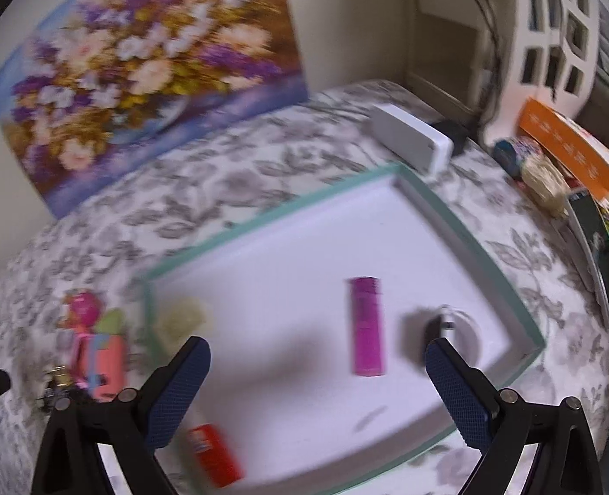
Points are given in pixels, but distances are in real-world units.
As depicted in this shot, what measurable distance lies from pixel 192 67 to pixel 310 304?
39.7 centimetres

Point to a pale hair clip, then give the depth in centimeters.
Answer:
[181,320], 20.0 centimeters

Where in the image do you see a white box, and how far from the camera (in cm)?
[413, 140], 27.6 cm

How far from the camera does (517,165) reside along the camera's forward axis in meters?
0.26

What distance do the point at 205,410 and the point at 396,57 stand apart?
676 mm

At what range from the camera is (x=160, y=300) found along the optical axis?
0.783ft

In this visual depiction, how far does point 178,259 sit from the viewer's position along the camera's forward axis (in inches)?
9.26

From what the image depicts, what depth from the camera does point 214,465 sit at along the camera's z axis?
0.450ft

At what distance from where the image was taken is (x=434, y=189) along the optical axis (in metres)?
0.27

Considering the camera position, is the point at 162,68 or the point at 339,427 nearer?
the point at 339,427

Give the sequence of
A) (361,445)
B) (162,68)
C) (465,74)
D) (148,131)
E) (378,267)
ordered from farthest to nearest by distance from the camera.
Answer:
(465,74), (148,131), (162,68), (378,267), (361,445)

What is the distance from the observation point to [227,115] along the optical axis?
1.321 ft

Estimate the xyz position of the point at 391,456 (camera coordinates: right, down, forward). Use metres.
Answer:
(0.061, 0.149, 0.140)

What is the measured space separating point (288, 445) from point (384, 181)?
10.43 inches

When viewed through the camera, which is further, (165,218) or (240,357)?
(165,218)

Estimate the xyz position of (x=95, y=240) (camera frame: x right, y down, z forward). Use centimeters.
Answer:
(-32.4, -1.6, 32.0)

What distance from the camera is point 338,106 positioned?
0.40 metres

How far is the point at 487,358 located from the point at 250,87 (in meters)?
0.48

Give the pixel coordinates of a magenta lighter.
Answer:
[367,325]

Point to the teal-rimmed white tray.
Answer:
[426, 245]

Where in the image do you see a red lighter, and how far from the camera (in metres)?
(215, 455), 0.142 metres

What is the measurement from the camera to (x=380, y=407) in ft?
0.54

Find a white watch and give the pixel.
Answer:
(456,333)
